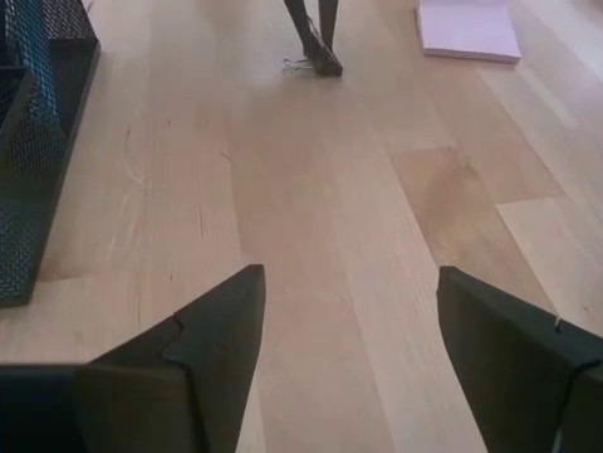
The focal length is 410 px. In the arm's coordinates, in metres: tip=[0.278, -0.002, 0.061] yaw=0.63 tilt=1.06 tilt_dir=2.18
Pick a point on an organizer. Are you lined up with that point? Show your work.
Organizer: at (4, 52)
Spot straight below the gripper: (333, 385)
Offset right in the image ≈ -0.163 m
Offset up in the image ≈ 0.136 m
Image right, in the arm's axes = (cos(yaw), sin(yaw)) = (cos(0.63), sin(0.63)) = (0.808, 0.589)
Image up, in the arm's axes = (-sin(yaw), cos(yaw)) = (-0.589, 0.808)
Move = offset right × image right + offset up × image up = -0.163 × (0.808, 0.589) + 0.136 × (-0.589, 0.808) = (-0.212, 0.014) m
Goal = tip + move = (0.278, -0.002) + (-0.212, 0.014) = (0.066, 0.012) m
Distance to move = √((-0.212)² + 0.014²) = 0.212 m
Lined up (within 0.02 m)? 0.212 ≥ 0.02, so no
